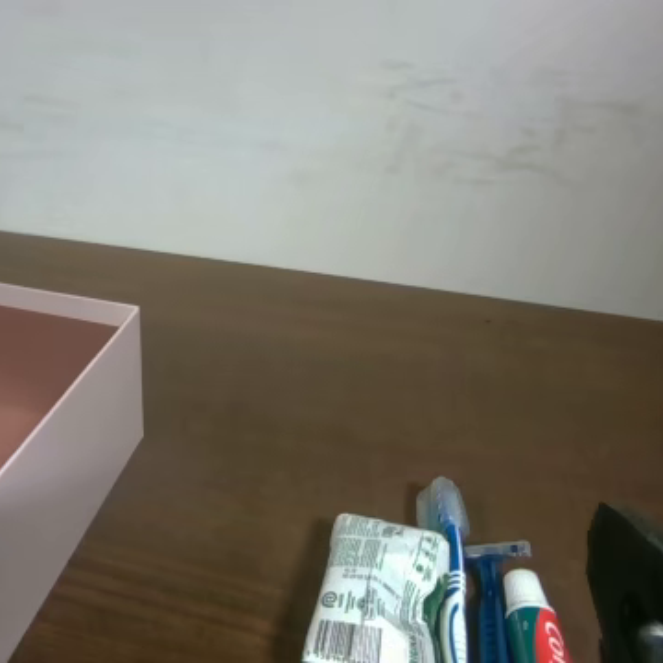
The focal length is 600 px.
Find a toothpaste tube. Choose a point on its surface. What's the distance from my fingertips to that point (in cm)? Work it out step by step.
Where the fingertips would meet: pixel (253, 548), depth: about 9.5 cm
Toothpaste tube: pixel (531, 623), depth: about 25.6 cm
Forward = object depth - fingertip depth = 25.6 - 9.5 = 16.1 cm
Right of the fingertips: about 12.0 cm
Down from the fingertips: about 9.2 cm
Straight-line distance = sqrt(forward^2 + right^2 + down^2) = sqrt(16.1^2 + 12.0^2 + 9.2^2) = 22.1 cm
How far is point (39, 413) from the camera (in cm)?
38.9
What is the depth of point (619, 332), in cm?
56.1
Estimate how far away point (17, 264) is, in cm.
59.6
